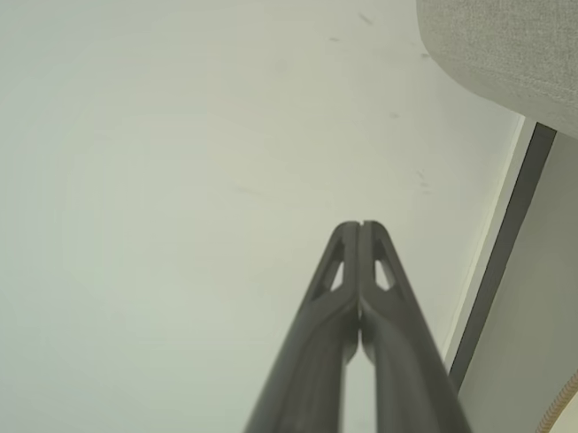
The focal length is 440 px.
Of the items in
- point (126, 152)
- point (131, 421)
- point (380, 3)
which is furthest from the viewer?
point (131, 421)

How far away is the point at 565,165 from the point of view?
62.0 cm

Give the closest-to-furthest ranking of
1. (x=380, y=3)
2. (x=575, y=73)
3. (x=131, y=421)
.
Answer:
(x=575, y=73)
(x=380, y=3)
(x=131, y=421)

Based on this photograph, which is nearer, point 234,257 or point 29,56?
point 29,56

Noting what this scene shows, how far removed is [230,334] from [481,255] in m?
0.479

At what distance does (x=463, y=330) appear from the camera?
807 millimetres

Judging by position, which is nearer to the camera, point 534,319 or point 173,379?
point 534,319

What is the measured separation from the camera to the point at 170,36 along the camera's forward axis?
0.590 metres

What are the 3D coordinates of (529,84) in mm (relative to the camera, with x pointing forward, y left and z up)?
(250, -151, 85)

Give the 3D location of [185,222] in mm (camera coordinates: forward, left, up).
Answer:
(710, 158, -8)

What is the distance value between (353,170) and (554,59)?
0.464 meters

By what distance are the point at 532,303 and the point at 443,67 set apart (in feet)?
1.583

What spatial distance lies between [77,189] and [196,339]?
0.323 m

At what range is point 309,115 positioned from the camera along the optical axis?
0.635m

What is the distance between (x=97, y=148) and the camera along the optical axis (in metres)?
0.656

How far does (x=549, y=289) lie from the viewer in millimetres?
648

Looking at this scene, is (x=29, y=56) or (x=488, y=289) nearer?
(x=29, y=56)

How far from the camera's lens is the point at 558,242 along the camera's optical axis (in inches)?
24.86

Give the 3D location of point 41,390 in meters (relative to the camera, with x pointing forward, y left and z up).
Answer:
(0.851, 0.441, -0.313)

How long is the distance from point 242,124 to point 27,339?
1.713ft

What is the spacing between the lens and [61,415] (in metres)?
0.883

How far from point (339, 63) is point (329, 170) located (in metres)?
0.159

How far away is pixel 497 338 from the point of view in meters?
0.783
